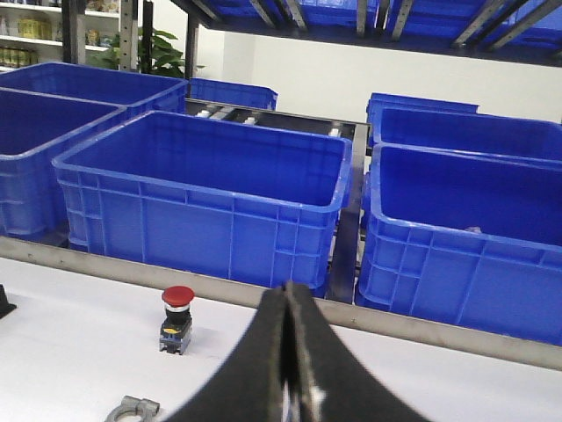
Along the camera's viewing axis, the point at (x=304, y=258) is 0.603 m out.
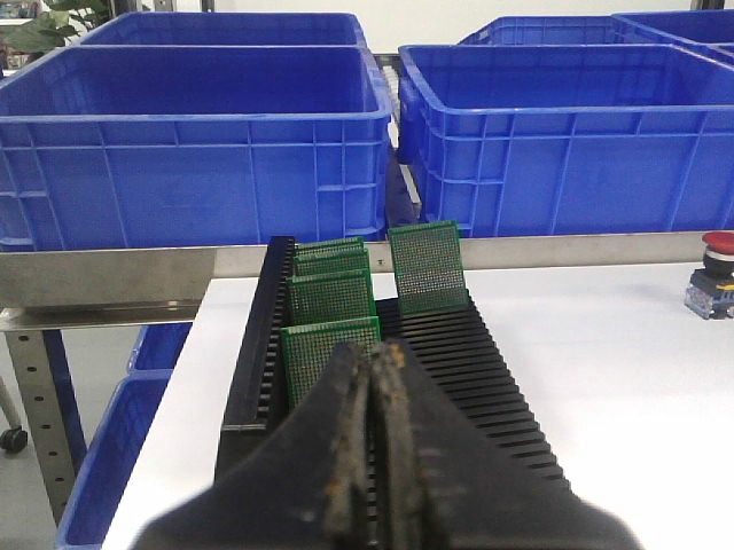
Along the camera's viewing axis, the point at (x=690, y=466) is 0.355 m out.
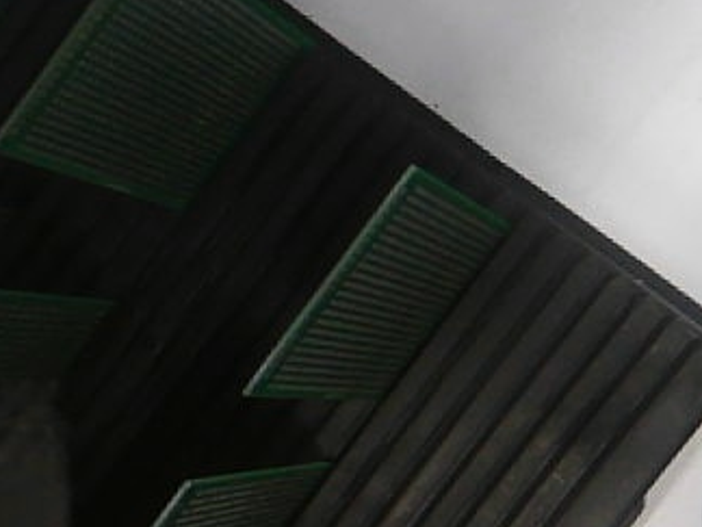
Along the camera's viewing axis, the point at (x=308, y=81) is 0.288 m out.
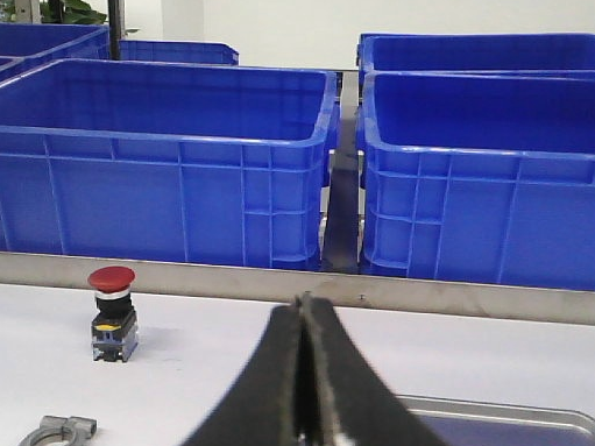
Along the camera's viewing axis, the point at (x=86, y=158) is 0.576 m out.
